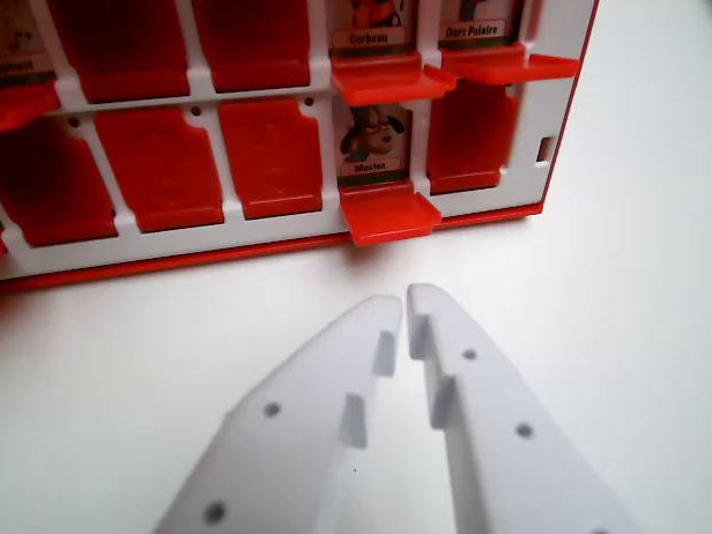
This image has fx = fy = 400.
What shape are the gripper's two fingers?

They are long and taper to narrow tips that nearly meet.

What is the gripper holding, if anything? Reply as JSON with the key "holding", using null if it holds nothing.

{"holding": null}

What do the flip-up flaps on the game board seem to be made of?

Red plastic

Depth to pixel column 699, row 437, please. (Unit: centimeters)

15.0 cm

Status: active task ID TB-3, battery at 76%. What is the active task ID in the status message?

The active task ID is TB-3.

